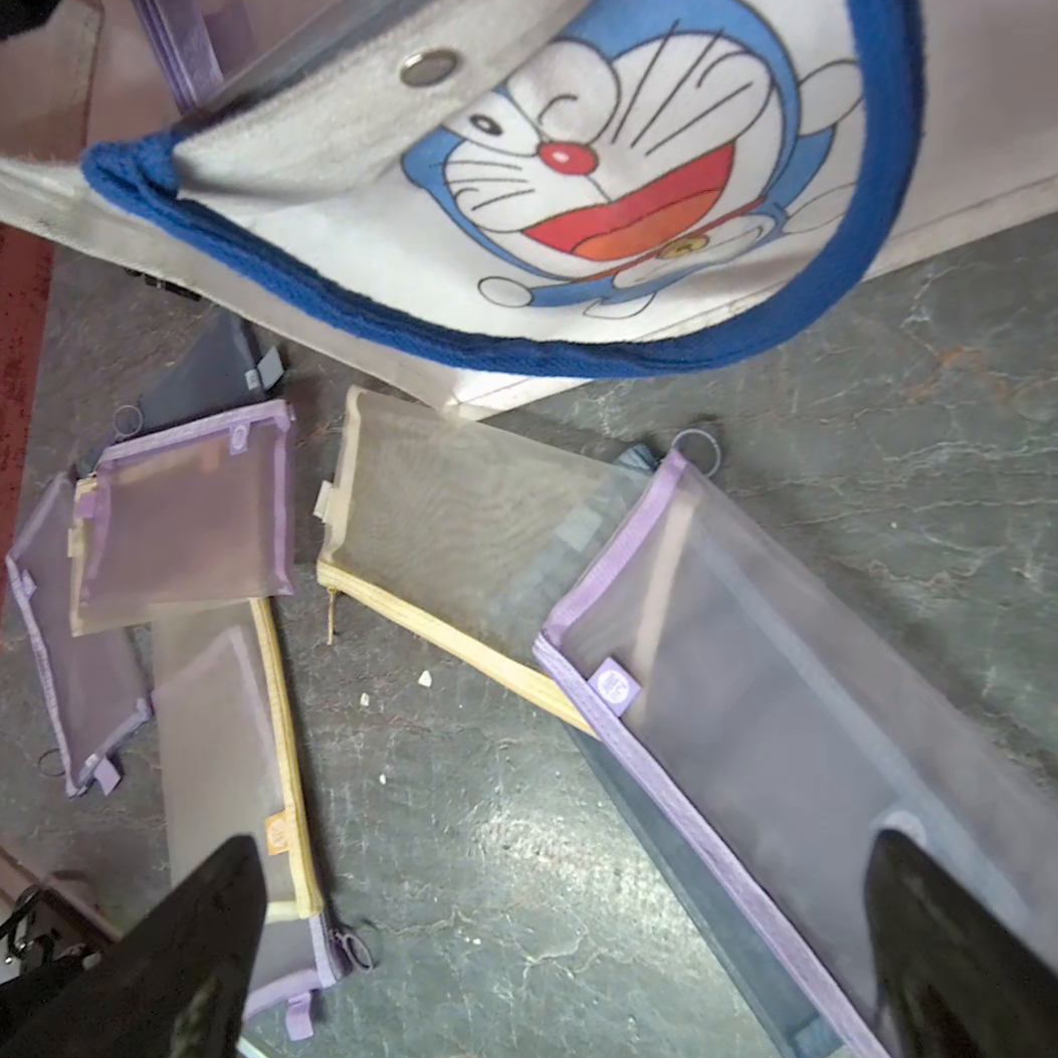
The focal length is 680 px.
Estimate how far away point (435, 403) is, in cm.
37.6
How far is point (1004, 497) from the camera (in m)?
0.258
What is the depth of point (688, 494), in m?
0.320
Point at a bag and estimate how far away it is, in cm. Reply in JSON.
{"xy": [794, 746], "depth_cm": 28.8}
